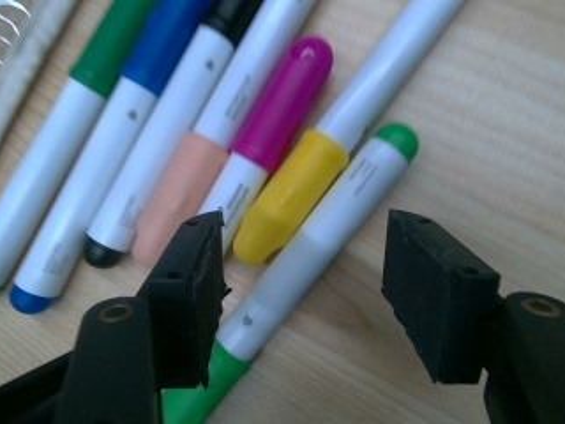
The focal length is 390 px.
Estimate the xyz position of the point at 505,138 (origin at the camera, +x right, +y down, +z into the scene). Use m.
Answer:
(0.074, -0.024, 0.128)

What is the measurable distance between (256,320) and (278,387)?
1.14 inches

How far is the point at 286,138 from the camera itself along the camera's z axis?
12.6 centimetres

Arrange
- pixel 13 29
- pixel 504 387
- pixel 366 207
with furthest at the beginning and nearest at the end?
pixel 13 29 → pixel 366 207 → pixel 504 387

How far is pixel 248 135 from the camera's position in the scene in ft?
0.409

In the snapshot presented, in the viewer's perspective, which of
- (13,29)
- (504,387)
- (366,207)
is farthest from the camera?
(13,29)

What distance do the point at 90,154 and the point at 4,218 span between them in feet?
0.129

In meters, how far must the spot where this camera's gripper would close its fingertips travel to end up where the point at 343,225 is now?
0.015

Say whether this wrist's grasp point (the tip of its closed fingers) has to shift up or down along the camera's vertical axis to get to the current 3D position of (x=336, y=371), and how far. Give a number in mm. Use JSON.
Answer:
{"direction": "down", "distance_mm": 47}

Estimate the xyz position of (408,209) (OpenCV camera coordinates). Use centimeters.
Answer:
(4.2, -0.1, 13.0)

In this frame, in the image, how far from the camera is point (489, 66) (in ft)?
0.429

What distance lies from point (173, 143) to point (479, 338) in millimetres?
104

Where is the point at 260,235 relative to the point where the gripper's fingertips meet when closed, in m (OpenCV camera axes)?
(-0.013, 0.001, 0.009)

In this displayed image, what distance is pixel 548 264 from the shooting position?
0.124m

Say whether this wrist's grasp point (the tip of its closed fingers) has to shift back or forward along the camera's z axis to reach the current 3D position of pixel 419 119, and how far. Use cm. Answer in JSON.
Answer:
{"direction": "forward", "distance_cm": 2.0}

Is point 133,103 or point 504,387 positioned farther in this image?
point 133,103

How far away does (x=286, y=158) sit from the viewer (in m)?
0.124

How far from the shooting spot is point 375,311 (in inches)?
5.04

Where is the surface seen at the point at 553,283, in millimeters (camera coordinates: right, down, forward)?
(86, 23, 123)

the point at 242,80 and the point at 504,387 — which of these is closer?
the point at 504,387

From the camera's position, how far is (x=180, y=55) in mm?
132

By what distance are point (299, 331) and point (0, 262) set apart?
0.109 meters

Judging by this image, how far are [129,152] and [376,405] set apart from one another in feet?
0.391

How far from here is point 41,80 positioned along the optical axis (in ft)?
0.492

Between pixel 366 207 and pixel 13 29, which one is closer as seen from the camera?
pixel 366 207

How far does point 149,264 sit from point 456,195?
0.346 ft

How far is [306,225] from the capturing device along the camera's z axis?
0.122m
